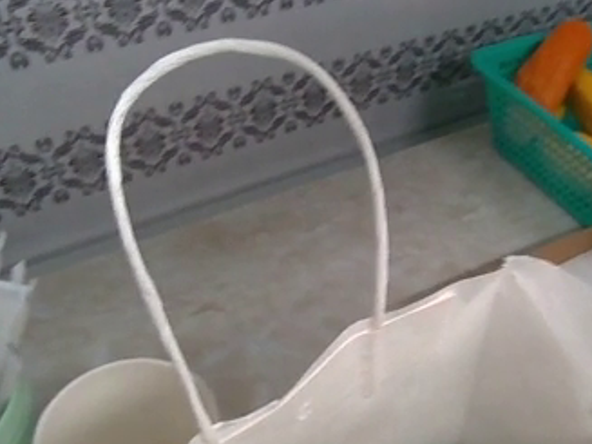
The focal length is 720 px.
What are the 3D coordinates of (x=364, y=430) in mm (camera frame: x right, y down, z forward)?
(29, 88, 294)

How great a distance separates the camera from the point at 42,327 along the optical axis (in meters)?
0.618

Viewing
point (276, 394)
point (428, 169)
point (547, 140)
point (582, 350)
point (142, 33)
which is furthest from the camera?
point (428, 169)

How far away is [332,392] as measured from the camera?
0.261 m

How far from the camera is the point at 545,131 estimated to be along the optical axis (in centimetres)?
68.8

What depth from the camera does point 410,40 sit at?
788mm

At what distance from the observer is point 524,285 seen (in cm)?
28.0

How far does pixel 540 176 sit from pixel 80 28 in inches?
18.03

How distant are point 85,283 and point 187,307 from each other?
0.097 meters

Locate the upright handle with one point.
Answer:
(248, 46)

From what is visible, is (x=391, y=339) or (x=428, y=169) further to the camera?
(x=428, y=169)

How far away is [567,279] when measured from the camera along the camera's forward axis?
10.50 inches

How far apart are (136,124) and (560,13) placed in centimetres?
54.4

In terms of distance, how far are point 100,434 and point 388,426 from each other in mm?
171

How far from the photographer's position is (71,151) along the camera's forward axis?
664 millimetres

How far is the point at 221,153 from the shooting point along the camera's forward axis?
745 millimetres

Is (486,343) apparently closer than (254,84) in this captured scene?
Yes

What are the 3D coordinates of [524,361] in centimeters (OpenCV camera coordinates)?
(9.9, 6.0, 29.7)
